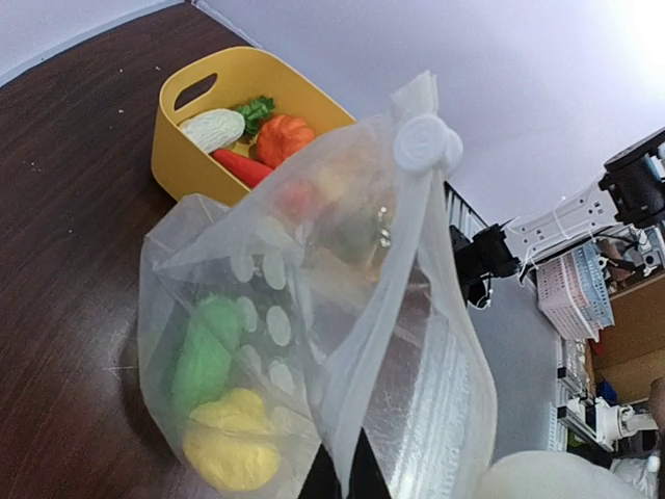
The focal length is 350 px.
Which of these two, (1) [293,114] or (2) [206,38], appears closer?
(1) [293,114]

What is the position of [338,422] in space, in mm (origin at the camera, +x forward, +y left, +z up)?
(77, 1, -39)

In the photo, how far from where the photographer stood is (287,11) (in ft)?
1.829

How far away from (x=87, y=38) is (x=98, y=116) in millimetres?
178

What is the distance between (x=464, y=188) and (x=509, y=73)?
28.9 centimetres

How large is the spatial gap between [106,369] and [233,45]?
566 mm

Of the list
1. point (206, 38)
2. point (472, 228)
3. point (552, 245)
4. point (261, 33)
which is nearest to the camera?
point (552, 245)

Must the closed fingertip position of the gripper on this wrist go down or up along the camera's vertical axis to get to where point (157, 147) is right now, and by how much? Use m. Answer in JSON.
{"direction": "up", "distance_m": 0.167}

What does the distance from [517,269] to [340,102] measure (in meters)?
0.476

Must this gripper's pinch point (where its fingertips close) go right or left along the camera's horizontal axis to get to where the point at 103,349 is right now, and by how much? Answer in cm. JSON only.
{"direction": "left", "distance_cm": 22.0}

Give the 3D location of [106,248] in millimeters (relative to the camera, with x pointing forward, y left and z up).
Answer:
(301, 238, 11)

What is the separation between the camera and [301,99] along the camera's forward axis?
1.412 ft

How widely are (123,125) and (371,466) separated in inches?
17.96

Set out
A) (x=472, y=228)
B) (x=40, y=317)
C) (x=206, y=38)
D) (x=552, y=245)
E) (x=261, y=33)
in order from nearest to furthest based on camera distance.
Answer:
(x=40, y=317)
(x=552, y=245)
(x=206, y=38)
(x=261, y=33)
(x=472, y=228)

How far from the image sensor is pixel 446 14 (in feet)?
1.611

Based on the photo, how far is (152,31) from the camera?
440 mm

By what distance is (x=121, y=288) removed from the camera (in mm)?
297

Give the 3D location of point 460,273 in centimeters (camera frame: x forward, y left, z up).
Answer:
(61.4, -21.8, -2.5)

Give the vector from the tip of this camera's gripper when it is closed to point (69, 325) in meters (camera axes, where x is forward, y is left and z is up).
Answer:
(0.159, 0.251, -0.007)

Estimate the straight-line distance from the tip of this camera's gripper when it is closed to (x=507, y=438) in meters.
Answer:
0.612

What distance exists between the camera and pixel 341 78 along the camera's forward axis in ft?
2.096

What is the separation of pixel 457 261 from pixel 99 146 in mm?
591

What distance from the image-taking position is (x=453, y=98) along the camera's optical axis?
1.990 ft

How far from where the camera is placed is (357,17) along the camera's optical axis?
0.539 metres

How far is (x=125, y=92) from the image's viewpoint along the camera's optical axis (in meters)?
0.374

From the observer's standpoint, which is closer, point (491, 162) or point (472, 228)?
point (491, 162)
